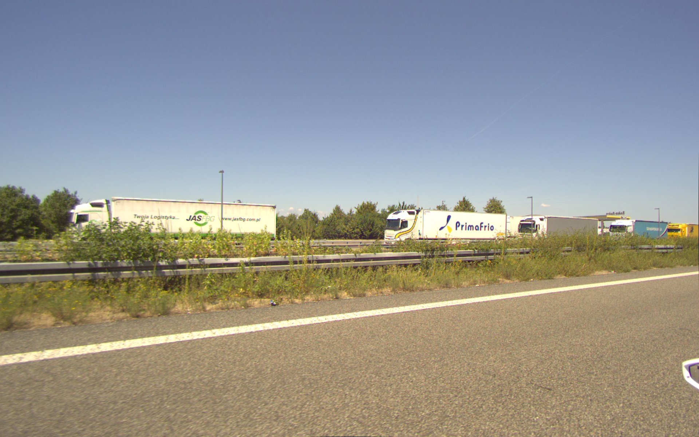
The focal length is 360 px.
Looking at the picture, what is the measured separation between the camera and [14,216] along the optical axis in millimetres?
31737

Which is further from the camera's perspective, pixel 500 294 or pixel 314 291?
pixel 500 294

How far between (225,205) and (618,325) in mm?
32513

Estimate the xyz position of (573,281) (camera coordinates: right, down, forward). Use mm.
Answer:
(5818, 1528, 9410)

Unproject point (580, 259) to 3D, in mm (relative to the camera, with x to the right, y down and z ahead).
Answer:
(7905, 1256, 12403)

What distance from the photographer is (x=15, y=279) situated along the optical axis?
5.61 m

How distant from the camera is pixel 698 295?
7927 mm

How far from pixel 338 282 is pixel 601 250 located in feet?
38.9

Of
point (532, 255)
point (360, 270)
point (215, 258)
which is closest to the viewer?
point (215, 258)

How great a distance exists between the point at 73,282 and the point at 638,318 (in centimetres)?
927

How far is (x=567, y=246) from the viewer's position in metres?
12.9

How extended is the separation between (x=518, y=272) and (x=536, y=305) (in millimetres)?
3852

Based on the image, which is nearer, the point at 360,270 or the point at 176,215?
the point at 360,270

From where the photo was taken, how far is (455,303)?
6610 millimetres

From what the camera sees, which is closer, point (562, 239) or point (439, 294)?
point (439, 294)

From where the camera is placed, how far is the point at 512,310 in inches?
244

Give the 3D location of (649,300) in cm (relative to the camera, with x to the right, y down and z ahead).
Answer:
(604, 154, 729)

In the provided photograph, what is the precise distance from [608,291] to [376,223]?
145 feet

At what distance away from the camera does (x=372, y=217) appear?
179 feet

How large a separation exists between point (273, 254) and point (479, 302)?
4247 mm

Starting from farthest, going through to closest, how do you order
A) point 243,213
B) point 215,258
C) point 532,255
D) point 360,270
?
point 243,213 > point 532,255 > point 360,270 > point 215,258

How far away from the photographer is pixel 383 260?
9162 mm

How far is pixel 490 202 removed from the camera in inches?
2557
